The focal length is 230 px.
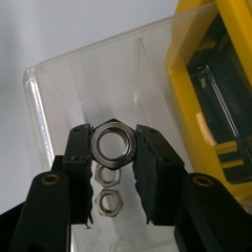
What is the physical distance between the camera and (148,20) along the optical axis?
0.852 feet

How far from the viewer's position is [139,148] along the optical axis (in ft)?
0.338

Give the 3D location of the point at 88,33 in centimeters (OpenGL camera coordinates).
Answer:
(-4.3, 10.6, -25.7)

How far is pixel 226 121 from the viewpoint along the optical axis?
20.5cm

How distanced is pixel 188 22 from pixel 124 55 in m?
0.044

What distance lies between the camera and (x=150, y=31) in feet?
0.468

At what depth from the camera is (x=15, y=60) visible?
0.249m

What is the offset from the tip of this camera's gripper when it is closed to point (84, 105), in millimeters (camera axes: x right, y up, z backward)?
(-35, 28, -126)

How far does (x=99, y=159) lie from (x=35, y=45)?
0.692 ft

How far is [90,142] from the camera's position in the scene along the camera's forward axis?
101 millimetres

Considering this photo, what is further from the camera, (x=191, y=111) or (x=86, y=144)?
(x=191, y=111)

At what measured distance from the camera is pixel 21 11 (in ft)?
0.865

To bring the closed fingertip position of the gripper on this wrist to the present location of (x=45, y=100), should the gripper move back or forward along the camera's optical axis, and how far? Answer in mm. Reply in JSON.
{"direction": "forward", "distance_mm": 30}

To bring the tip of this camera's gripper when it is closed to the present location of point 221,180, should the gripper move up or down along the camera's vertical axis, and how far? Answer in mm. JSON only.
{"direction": "down", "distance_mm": 37}

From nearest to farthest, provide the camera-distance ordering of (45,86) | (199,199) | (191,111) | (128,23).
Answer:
(199,199), (45,86), (191,111), (128,23)

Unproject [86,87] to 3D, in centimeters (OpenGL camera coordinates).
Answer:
(-3.4, 3.3, -19.3)

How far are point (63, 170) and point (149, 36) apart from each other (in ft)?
0.356

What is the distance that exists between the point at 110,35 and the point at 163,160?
0.213 meters

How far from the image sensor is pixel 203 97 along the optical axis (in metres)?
0.210

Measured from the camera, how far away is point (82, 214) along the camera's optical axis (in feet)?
0.256

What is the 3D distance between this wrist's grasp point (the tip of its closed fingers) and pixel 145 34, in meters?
0.074

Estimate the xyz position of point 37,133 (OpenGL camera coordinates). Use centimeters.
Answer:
(-5.5, -0.5, -13.5)

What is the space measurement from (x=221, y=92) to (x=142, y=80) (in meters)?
0.067

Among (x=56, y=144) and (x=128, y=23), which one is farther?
(x=128, y=23)

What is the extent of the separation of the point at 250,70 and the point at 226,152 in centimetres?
9.5

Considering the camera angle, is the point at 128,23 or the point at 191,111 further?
the point at 128,23

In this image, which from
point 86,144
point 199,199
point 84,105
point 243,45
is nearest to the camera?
point 199,199
